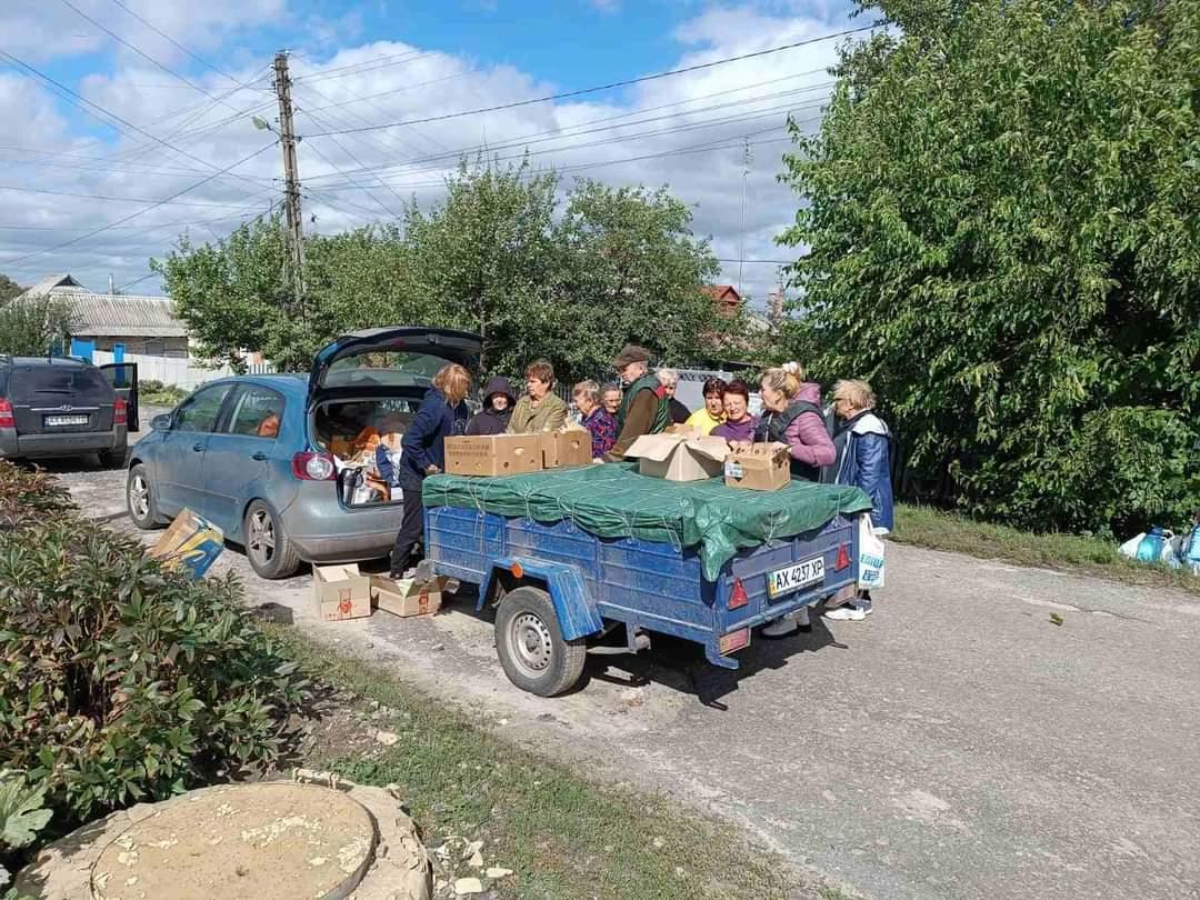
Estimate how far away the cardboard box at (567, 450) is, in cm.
580.5
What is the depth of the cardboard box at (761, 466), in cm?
489.5
